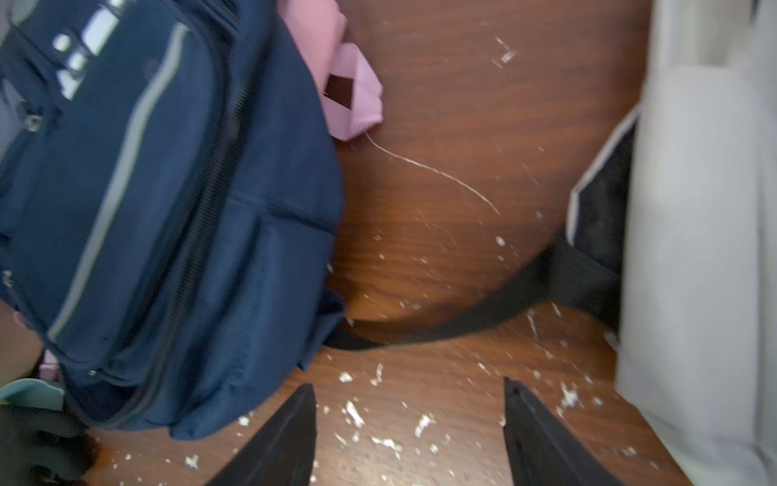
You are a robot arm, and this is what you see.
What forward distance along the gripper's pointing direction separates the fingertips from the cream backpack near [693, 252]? approx. 4.7cm
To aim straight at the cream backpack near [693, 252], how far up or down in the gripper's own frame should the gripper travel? up 2.8cm
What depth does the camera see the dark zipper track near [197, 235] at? approx. 13.4cm
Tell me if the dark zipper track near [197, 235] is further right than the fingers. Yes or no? no
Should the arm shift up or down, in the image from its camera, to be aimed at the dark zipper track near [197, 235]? up
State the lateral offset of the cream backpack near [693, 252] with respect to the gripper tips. right 13.8cm
